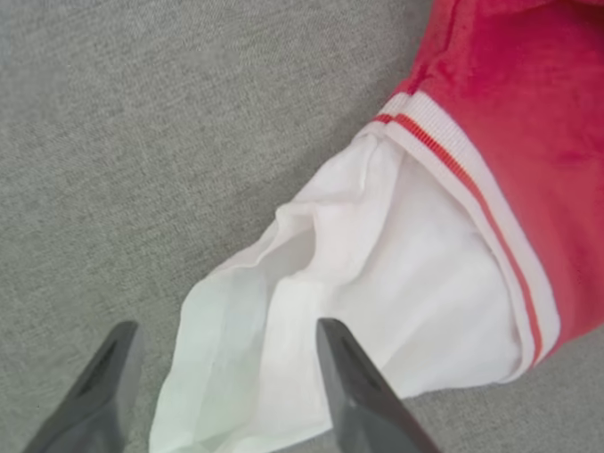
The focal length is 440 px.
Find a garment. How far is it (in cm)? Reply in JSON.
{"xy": [597, 110], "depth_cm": 12.8}
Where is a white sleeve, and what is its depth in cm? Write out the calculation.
Pixel: (371, 257)
Opposite edges: (174, 353), (482, 238)
Size in the image = √((482 - 174)² + (353 - 238)²) = 329 px
Physical size ≈ 10.8 cm
Distance from the camera = focal length · physical size / size in the image = 440 · 10.8 / 329 = 14.4 cm
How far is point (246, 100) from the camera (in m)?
0.157
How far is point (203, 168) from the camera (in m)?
0.158
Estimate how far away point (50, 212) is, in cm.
15.9
